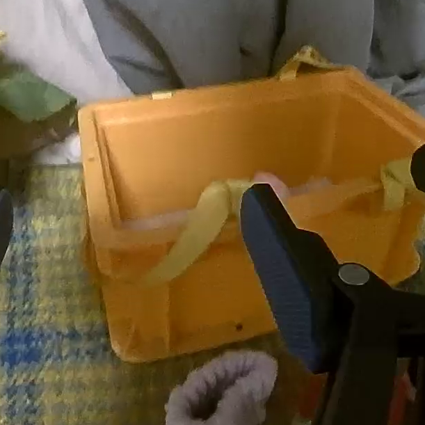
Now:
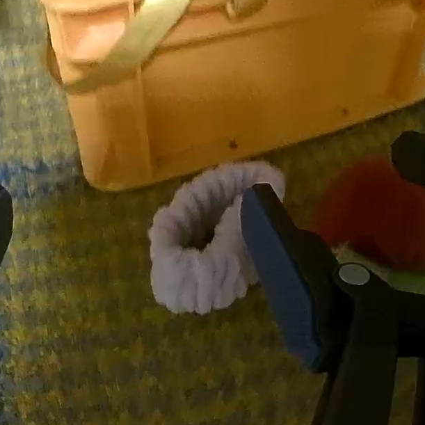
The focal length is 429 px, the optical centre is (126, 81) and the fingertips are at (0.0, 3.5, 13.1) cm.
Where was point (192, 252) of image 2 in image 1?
[198, 421]
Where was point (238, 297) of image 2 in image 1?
out of view
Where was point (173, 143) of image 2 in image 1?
[188, 326]
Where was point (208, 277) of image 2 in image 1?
out of view
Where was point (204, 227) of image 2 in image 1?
[209, 402]
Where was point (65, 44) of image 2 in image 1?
[109, 268]
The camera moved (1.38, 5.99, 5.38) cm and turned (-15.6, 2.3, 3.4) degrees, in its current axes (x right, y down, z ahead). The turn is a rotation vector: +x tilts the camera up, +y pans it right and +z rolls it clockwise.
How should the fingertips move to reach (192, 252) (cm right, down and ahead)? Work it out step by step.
Match in image 1: (198, 421)
Lens distortion: too large to triangulate
Depth by eye ~ 18.0 cm
Right of the camera ~ 3.0 cm
Down from the camera ~ 7.7 cm
Offset = (right, down, depth) - fingertips = (3.0, 7.7, 18.0) - (0.0, 3.5, 13.1) = (3.0, 4.2, 4.9) cm
Would closing now pinch that exact spot? no
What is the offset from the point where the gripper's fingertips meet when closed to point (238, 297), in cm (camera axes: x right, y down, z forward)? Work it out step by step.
Match in image 1: out of view, so can't triangulate
Depth by eye ~ 19.9 cm
Right of the camera ~ 5.9 cm
Down from the camera ~ 11.3 cm
Offset = (right, down, depth) - fingertips = (5.9, 11.3, 19.9) - (0.0, 3.5, 13.1) = (5.9, 7.8, 6.8) cm
Would closing now pinch that exact spot? no
